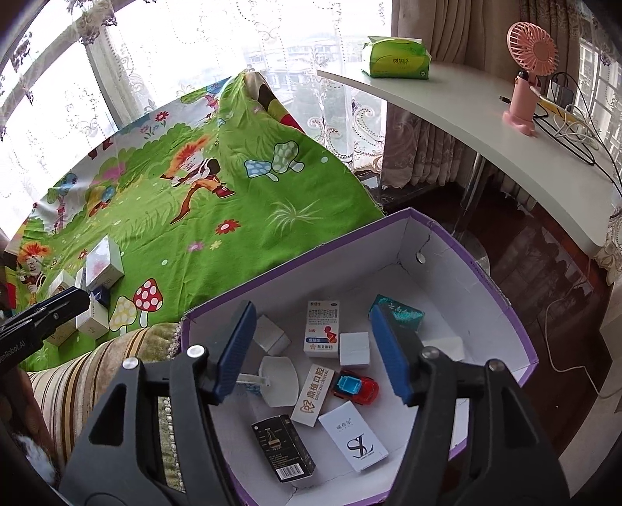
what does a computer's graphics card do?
it handles drawing images and video for the screen.
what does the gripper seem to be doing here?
sorting or picking up small boxes
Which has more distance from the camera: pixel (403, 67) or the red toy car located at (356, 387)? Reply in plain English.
Pixel (403, 67) sits farther back.
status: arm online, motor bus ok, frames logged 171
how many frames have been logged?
171 frames have been logged.
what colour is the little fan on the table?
the fan is pink.
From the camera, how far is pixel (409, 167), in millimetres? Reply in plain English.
Its depth is about 969mm.
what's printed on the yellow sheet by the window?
the sheet is green, with cartoon characters and mushrooms
